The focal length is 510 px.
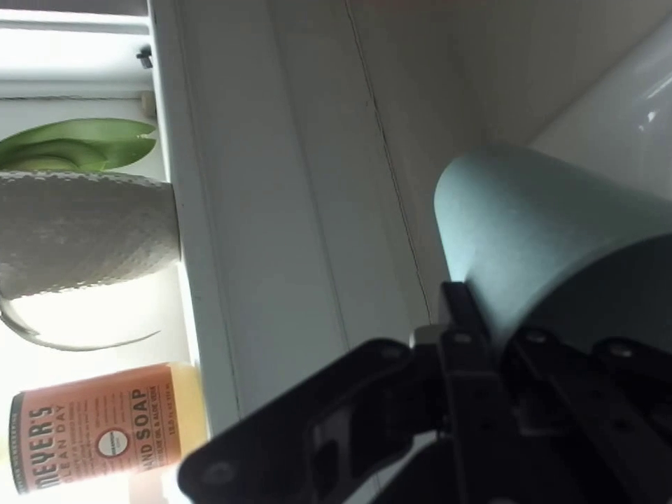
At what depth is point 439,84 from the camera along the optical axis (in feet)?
1.455

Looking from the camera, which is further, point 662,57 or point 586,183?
point 662,57

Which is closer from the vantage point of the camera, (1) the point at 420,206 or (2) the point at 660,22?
(2) the point at 660,22

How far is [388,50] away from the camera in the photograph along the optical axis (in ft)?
1.485

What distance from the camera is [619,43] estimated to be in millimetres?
299

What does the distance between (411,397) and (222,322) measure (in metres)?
0.258

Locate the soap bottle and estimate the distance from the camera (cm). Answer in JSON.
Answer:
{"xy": [101, 428], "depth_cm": 33.1}

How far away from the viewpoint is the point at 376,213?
41.7cm

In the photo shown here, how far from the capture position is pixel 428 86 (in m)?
0.443

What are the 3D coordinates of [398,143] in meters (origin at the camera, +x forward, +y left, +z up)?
(0.429, -0.053, 0.091)

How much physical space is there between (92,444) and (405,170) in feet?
0.966

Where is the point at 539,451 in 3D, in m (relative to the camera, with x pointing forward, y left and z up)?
(0.087, -0.035, -0.035)

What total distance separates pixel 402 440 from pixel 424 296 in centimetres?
28.5

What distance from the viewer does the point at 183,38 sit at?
426 mm

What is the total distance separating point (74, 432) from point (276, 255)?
16.8cm

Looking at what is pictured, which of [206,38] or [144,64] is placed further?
[144,64]

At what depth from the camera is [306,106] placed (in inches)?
17.08

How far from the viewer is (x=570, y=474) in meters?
0.083
